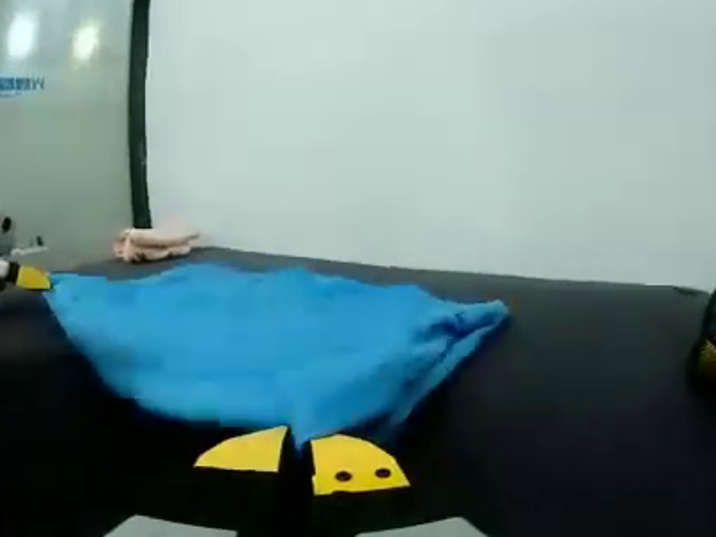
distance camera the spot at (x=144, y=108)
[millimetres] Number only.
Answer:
980
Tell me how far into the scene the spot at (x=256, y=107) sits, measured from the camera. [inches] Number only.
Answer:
29.0
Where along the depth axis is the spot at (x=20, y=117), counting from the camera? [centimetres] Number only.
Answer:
66.3
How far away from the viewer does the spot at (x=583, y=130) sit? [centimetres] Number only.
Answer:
43.0
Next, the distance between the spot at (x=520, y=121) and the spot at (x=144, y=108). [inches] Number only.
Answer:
42.9
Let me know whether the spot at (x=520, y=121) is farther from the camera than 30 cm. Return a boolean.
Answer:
True
